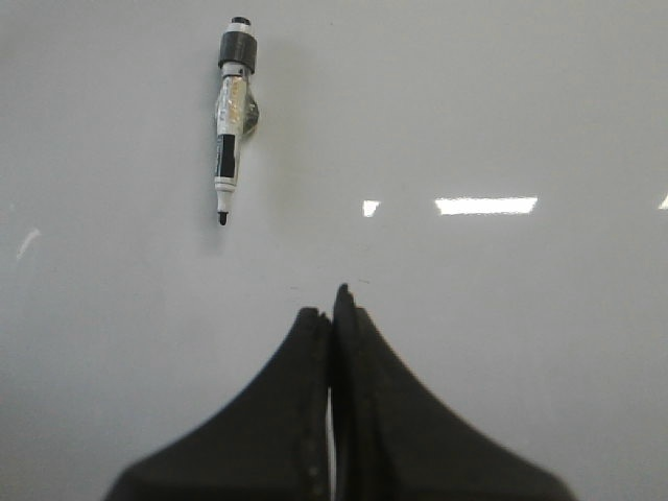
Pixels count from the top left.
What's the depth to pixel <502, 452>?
64 millimeters
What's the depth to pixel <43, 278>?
349 millimeters
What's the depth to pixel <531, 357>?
352 millimeters
